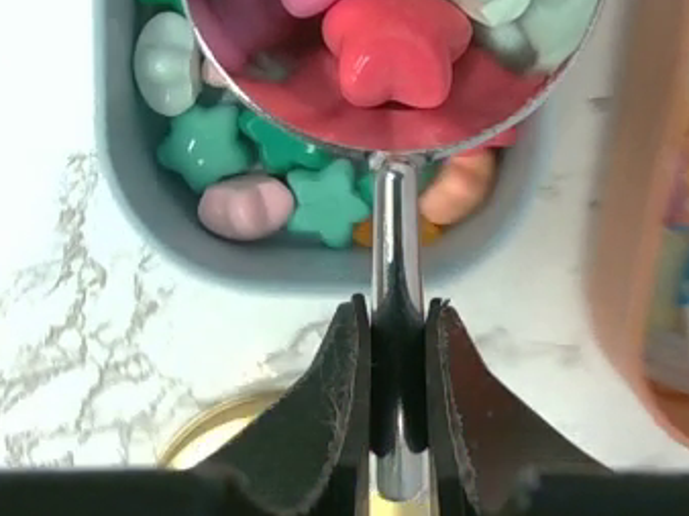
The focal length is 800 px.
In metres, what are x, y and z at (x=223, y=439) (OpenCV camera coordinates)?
(-0.034, 0.051, 0.234)

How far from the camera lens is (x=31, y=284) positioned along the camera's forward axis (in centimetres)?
23.0

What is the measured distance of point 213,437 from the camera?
0.236 m

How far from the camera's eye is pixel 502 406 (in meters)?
0.098

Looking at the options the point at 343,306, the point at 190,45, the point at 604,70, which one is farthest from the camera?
the point at 604,70

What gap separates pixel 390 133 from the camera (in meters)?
0.116

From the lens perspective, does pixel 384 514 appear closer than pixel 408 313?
No

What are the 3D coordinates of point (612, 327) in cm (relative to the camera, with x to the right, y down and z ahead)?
(7.3, 1.9, 21.1)

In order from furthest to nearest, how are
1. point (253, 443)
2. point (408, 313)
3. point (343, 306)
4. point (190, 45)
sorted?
point (190, 45) > point (343, 306) > point (408, 313) > point (253, 443)

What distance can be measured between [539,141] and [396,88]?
0.104 metres

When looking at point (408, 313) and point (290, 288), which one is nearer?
point (408, 313)

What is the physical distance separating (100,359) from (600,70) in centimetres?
16.5

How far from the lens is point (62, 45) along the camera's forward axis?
0.213 meters

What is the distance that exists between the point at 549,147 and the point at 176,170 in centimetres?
10.4

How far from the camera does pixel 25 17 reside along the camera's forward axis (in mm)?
211

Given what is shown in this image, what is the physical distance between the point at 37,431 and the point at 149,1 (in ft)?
0.425

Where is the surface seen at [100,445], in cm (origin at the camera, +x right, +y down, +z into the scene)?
(-7.1, 5.5, 24.4)

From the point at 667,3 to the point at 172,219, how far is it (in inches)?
5.19

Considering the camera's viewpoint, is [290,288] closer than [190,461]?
Yes

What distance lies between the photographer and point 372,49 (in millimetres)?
111

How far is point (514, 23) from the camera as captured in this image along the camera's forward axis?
11.3 centimetres

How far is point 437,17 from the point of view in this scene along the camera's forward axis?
0.366ft

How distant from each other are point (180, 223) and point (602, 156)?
0.395 ft
